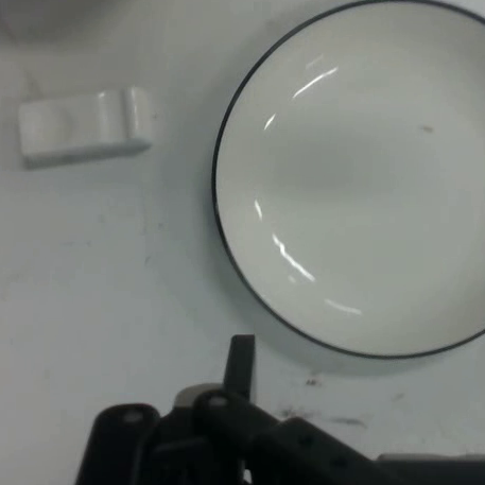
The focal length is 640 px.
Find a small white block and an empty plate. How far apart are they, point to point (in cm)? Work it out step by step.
Small white block: pixel (85, 123), depth ≈ 35.8 cm
Empty plate: pixel (395, 176), depth ≈ 34.6 cm
Gap across the image ≈ 17.3 cm
Depth gap = 35.8 - 34.6 = 1.2 cm
Total distance = √(gap across the image² + depth gap²) = √(17.3² + 1.2²) = 17.3 cm
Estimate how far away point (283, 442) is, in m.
0.11
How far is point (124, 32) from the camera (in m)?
0.37
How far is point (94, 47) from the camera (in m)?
0.37
